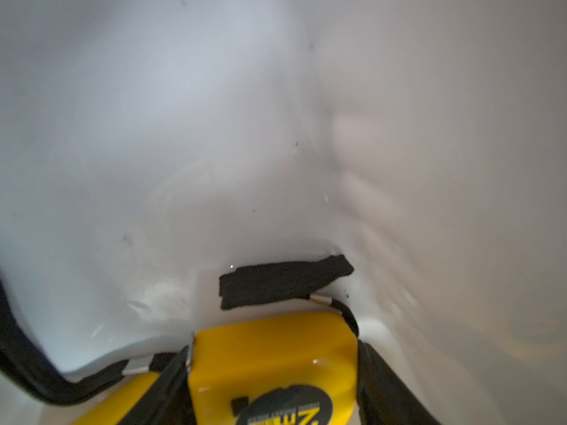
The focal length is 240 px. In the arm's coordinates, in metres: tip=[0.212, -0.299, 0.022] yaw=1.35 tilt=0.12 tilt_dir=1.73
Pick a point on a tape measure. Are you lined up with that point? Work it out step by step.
Tape measure: pixel (273, 363)
Where the gripper would land: (278, 356)
Gap right in the picture ≈ -0.003 m
Gap up in the picture ≈ 0.013 m (measured in the arm's xy plane; from this camera angle, the point appears below the landing spot)
Picture right, in the arm's axes = (cos(yaw), sin(yaw)) = (cos(1.35), sin(1.35)) = (0.219, 0.976)
Picture up, in the arm's axes = (-sin(yaw), cos(yaw)) = (-0.976, 0.219)
Move = gap right × picture right + gap up × picture up = -0.003 × (0.219, 0.976) + 0.013 × (-0.976, 0.219) = (-0.013, 0.000) m
New position = tip + move = (0.212, -0.299) + (-0.013, 0.000) = (0.199, -0.299) m
Distance to move = √((-0.013)² + 0.000²) = 0.013 m
Lined up (within 0.02 m)? 0.013 < 0.02, so yes
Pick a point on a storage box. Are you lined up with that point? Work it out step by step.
Storage box: pixel (200, 147)
Where the gripper would land: (278, 356)
Gap right in the picture ≈ -0.022 m
Gap up in the picture ≈ 0.075 m
Picture right, in the arm's axes = (cos(yaw), sin(yaw)) = (cos(1.35), sin(1.35)) = (0.219, 0.976)
Picture up, in the arm's axes = (-sin(yaw), cos(yaw)) = (-0.976, 0.219)
Move = gap right × picture right + gap up × picture up = -0.022 × (0.219, 0.976) + 0.075 × (-0.976, 0.219) = (-0.078, -0.005) m
New position = tip + move = (0.212, -0.299) + (-0.078, -0.005) = (0.134, -0.304) m
Distance to move = √((-0.078)² + (-0.005)²) = 0.078 m
Lined up (within 0.02 m)? 0.078 ≥ 0.02, so no
